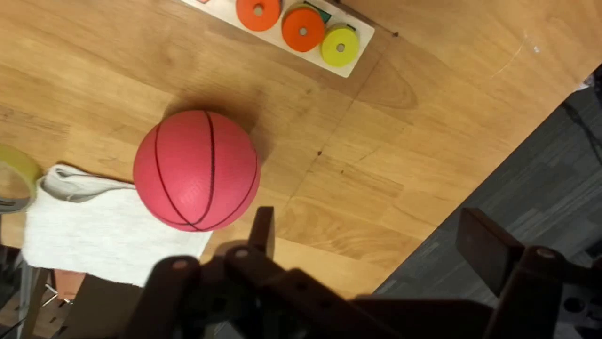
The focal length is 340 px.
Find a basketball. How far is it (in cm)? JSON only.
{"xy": [196, 171], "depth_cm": 29.6}
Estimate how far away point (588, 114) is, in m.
1.592
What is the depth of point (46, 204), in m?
0.420
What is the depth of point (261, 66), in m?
0.347
